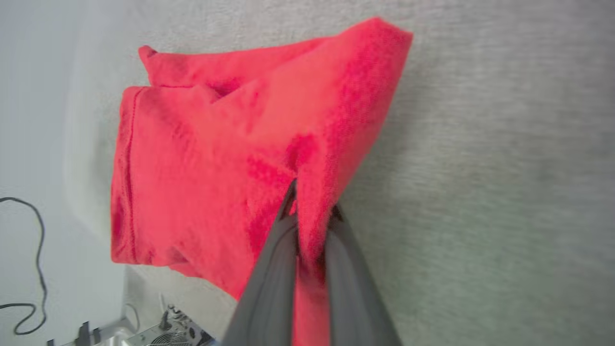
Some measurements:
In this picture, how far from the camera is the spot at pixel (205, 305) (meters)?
0.204
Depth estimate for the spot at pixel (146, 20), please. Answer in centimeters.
25.4
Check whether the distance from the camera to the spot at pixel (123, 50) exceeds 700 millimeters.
Nope.
